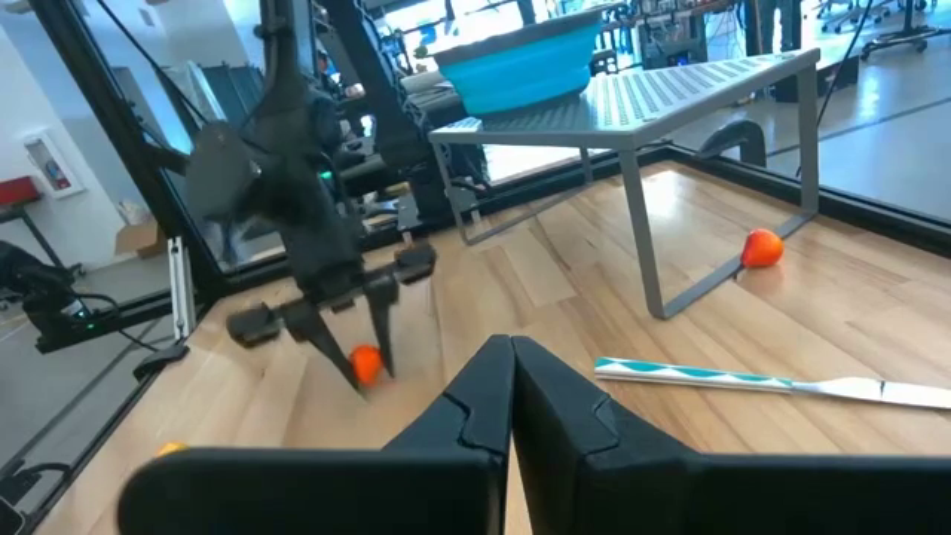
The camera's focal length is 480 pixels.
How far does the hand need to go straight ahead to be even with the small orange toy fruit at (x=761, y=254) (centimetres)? 28.8
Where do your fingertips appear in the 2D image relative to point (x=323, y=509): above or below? above
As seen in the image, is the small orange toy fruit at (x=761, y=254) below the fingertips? nope
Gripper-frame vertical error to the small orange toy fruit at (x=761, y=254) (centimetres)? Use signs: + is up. -7.4
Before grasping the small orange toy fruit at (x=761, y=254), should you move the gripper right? yep
